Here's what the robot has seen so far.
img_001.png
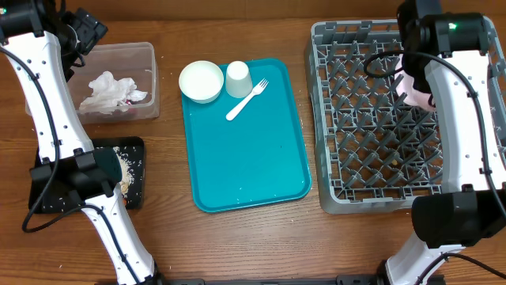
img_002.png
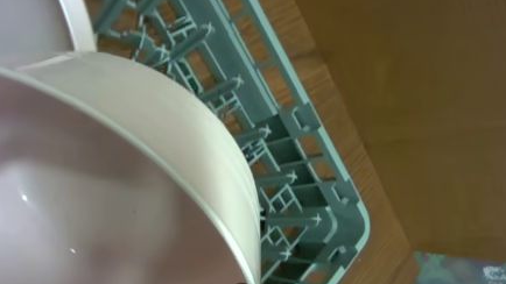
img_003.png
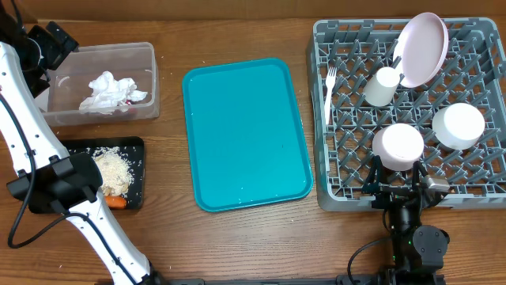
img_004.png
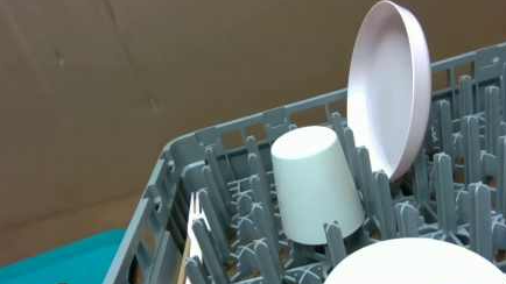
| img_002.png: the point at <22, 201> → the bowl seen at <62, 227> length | 0.7 in |
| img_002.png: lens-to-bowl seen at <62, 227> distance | 5.8 in |
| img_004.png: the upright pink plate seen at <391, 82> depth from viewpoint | 15.6 in |
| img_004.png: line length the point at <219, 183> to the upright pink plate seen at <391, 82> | 10.2 in |
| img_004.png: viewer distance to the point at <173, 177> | 18.5 in |
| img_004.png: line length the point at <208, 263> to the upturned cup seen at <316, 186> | 5.0 in |
